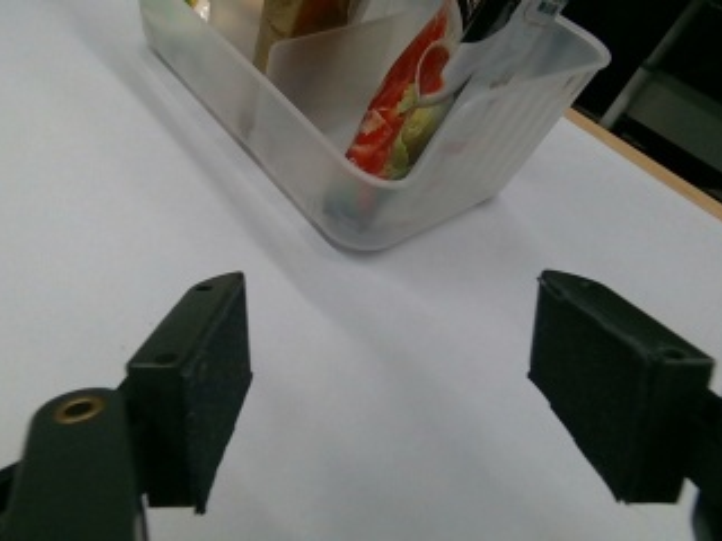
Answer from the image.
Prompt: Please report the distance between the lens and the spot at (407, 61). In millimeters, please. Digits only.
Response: 223

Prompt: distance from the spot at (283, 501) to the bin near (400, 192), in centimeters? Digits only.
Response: 11.7

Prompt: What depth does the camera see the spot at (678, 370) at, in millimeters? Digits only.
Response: 68

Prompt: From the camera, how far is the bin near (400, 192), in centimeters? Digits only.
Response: 19.1

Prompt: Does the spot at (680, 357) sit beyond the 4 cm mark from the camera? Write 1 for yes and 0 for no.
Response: 1

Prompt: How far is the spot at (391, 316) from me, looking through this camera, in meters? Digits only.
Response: 0.215

